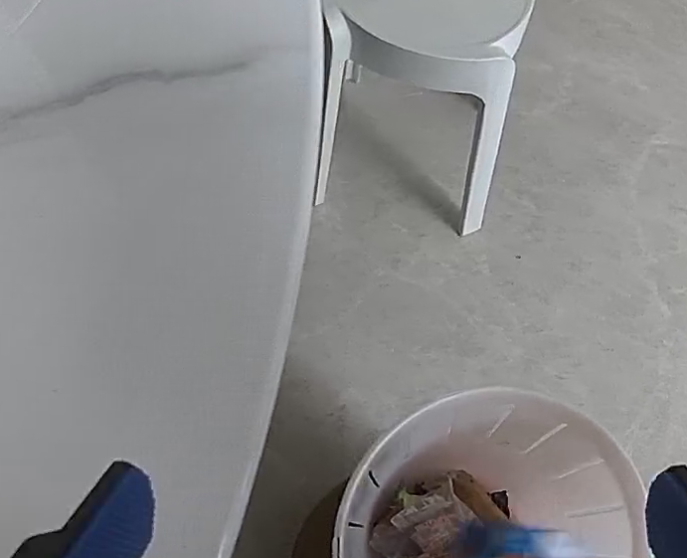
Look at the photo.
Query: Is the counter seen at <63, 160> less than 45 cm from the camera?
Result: yes
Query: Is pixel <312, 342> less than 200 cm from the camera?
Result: yes
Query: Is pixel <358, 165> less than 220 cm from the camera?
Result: yes
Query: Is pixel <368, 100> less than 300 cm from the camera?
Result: yes
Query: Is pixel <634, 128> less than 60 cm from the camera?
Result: no
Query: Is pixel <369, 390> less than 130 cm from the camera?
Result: yes
